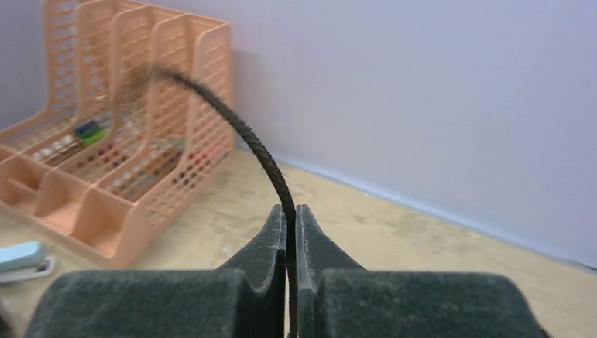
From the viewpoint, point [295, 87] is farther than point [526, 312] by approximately five hundred ninety-one millimetres.
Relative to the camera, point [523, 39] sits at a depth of four hundred forty-seven millimetres.
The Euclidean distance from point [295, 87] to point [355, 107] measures one hundred sixteen millimetres.
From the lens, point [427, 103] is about five hundred forty-two millimetres away.
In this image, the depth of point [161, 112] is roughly five hundred seventy-three millimetres.
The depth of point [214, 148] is six hundred nineteen millimetres.
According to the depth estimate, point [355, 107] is five hundred ninety-eight millimetres from the camera.
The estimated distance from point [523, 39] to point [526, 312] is five hundred thirty-two millimetres.
